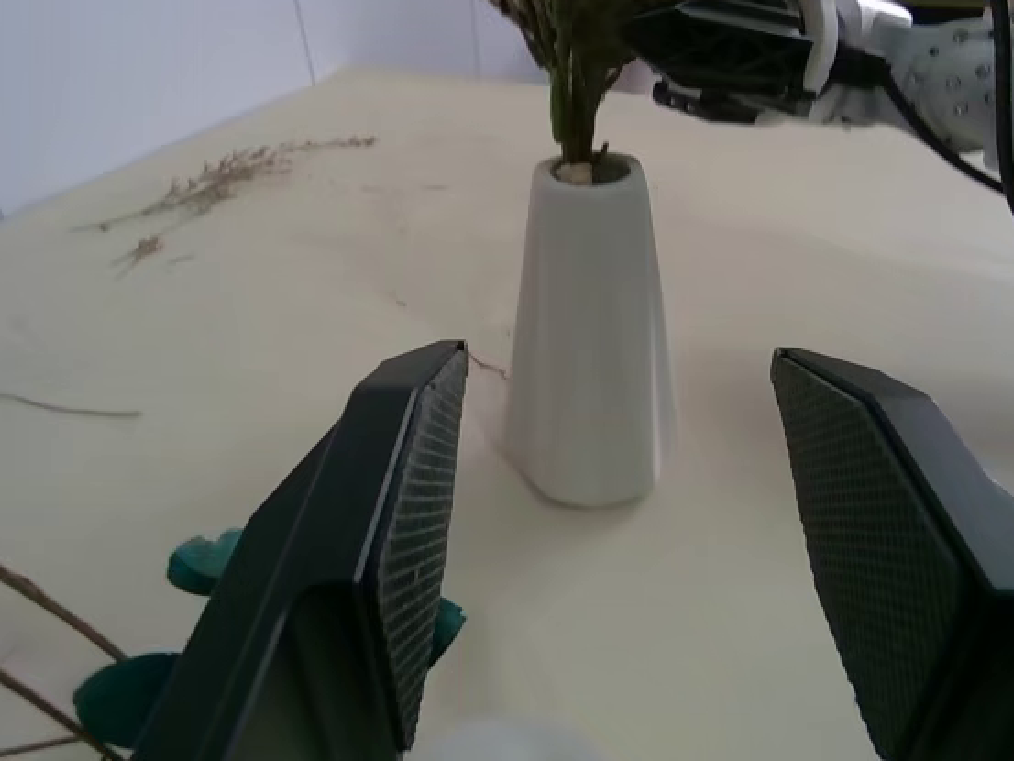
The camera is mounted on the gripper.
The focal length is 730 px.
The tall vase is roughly 5.7 centimetres across.
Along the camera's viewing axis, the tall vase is 27.8 centimetres out.
